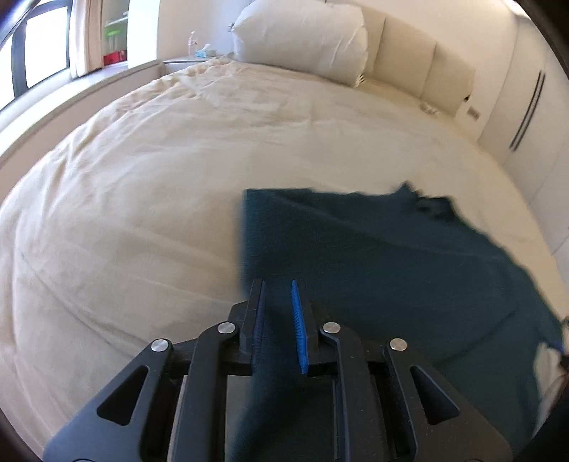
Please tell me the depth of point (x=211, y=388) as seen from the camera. around 4.7cm
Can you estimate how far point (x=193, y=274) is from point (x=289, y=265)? around 7.1cm
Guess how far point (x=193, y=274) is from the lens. around 14.8cm
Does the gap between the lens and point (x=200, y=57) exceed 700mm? yep
